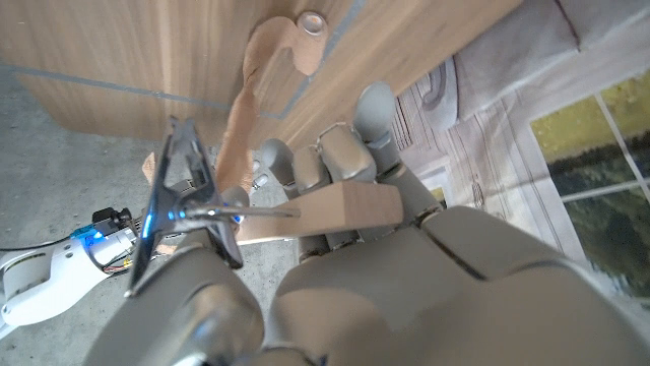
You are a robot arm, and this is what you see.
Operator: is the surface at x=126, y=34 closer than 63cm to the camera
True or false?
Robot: True
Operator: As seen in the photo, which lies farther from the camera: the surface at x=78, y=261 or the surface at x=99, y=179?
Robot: surface at x=99, y=179
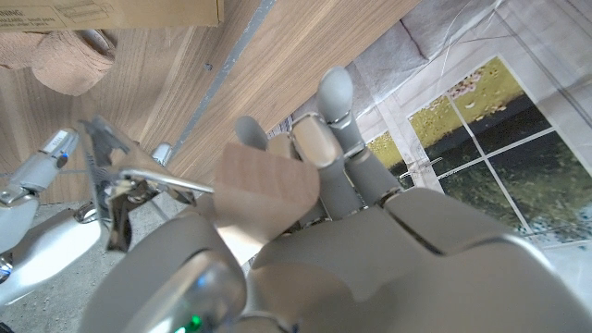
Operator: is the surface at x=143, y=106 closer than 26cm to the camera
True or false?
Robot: False
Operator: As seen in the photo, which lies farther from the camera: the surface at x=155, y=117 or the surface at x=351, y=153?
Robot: surface at x=155, y=117
